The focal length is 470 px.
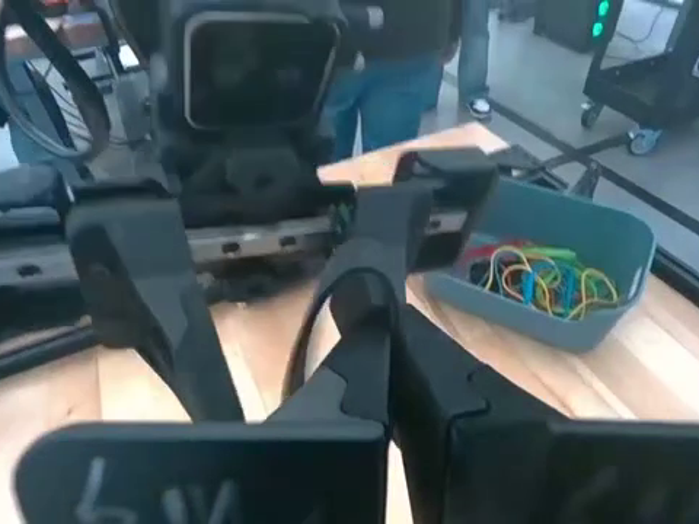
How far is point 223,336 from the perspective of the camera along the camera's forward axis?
1.595 feet

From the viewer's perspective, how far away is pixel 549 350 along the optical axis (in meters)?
0.454

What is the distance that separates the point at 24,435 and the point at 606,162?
7.387 ft

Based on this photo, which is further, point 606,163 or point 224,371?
point 606,163

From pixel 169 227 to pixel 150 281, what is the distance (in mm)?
16

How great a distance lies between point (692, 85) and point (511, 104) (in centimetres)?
77.5

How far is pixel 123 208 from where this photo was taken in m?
0.129

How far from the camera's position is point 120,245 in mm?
124

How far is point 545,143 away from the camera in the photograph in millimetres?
2210

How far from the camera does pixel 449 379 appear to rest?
0.238 ft

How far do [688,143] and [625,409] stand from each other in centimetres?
226.2

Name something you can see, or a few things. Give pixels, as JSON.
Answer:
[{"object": "dark rubber band", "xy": [335, 297]}]

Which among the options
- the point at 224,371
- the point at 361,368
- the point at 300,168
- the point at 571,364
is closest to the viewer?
the point at 361,368

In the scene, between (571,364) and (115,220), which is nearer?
(115,220)

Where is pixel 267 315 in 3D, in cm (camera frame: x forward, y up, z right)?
(50.5, -5.7, -8.8)

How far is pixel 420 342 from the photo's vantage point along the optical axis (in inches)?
3.44

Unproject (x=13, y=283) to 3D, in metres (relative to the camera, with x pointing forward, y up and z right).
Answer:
(0.141, -0.007, -0.104)

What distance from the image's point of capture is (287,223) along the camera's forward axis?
172 mm
